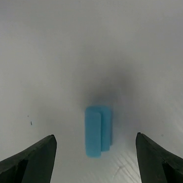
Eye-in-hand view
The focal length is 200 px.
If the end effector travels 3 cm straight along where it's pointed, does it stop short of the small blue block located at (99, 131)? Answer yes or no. no
